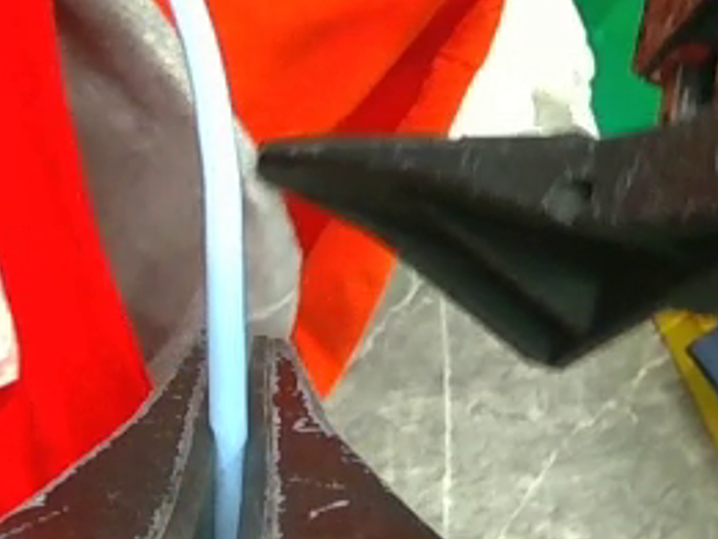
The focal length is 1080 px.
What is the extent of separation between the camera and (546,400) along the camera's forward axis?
2.522 feet

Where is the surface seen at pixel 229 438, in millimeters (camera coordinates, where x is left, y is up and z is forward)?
(13, -16, 105)

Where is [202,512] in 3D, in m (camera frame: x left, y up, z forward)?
(0.013, -0.020, 0.087)

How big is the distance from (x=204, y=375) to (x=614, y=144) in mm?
93

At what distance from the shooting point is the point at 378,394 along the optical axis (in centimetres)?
70.6

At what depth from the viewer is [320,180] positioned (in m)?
0.225

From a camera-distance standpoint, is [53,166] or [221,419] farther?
[53,166]

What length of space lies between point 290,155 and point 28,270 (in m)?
0.060

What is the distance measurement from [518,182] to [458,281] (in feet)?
0.148

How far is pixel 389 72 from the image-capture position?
1.364ft

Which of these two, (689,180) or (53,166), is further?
(53,166)

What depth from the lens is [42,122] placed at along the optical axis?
0.196 meters

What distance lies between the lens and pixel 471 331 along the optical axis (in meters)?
0.772

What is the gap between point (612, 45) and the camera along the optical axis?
40.78 inches

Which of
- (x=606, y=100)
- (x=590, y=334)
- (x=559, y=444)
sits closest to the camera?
(x=590, y=334)

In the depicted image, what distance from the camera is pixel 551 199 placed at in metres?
0.189

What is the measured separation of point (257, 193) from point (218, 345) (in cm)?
11.0

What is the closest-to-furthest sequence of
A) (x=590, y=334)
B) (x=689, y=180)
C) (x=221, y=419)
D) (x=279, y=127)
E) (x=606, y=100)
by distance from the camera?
1. (x=221, y=419)
2. (x=689, y=180)
3. (x=590, y=334)
4. (x=279, y=127)
5. (x=606, y=100)

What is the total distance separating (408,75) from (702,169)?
25.8 cm

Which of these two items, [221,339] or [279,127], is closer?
[221,339]

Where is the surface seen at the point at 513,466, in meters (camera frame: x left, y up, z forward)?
(-0.101, -0.129, 0.724)

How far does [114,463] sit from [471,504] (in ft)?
2.029

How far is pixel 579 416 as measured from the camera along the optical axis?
77.4 cm
